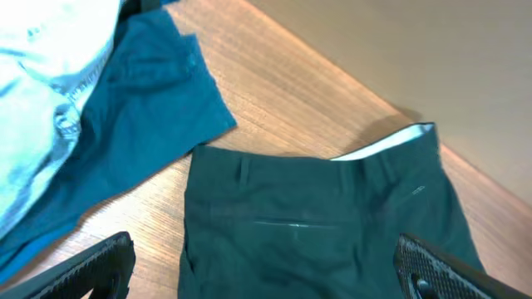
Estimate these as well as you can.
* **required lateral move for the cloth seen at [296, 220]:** right
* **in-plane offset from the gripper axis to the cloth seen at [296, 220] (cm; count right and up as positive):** 4.0, -17.1
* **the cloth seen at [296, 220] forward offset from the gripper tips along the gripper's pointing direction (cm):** 21.1
